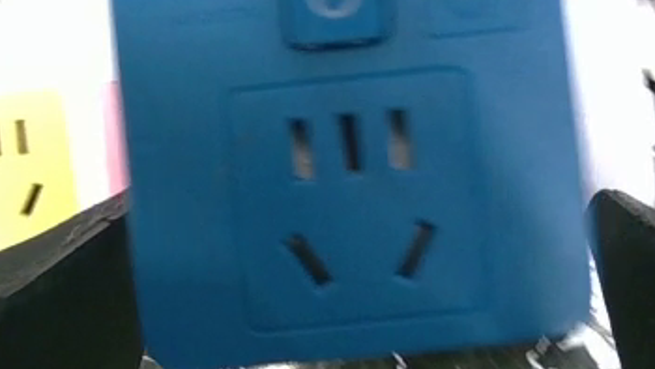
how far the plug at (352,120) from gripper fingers ~2.3 in
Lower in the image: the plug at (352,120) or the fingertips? the fingertips
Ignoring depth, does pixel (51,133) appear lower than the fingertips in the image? no
